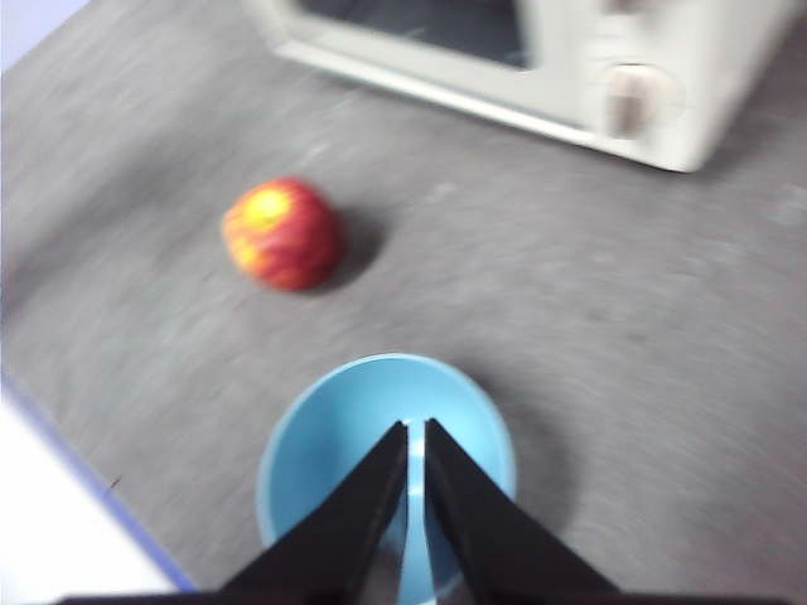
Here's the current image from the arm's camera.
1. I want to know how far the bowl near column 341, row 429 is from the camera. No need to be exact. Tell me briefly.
Estimated at 314 millimeters.
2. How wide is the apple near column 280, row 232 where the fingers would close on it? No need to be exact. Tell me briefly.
Close to 69 millimeters.
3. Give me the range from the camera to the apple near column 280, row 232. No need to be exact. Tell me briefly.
352 millimeters.
